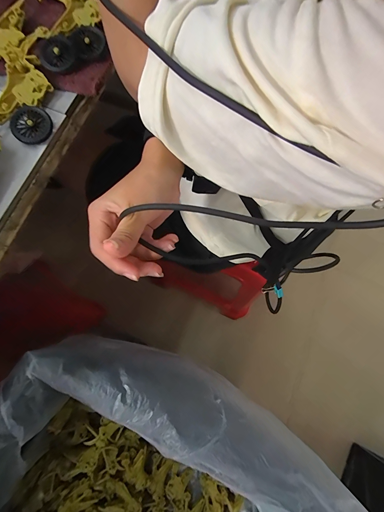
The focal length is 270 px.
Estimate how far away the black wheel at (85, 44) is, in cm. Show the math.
Opposite edges: (81, 26), (98, 60)
Physical size ≈ 4.2 cm
Size in the image = √((98 - 81)² + (60 - 26)²) = 38 px
Distance from the camera = focal length · physical size / size in the image = 270 · 4.2 / 38 = 29.8 cm
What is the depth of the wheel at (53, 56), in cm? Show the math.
Opposite edges: (37, 54), (75, 54)
Physical size ≈ 4.1 cm
Size in the image = 75 - 37 = 38 px
Distance from the camera = focal length · physical size / size in the image = 270 · 4.1 / 38 = 29.1 cm
